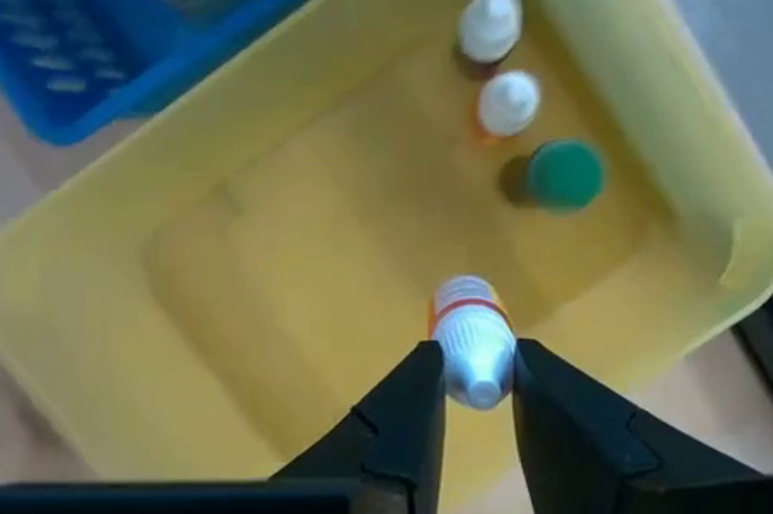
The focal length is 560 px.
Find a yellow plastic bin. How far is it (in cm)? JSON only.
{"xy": [84, 249], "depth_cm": 16.7}
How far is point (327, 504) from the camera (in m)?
0.035
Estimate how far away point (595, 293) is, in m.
0.209
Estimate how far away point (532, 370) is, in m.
0.091
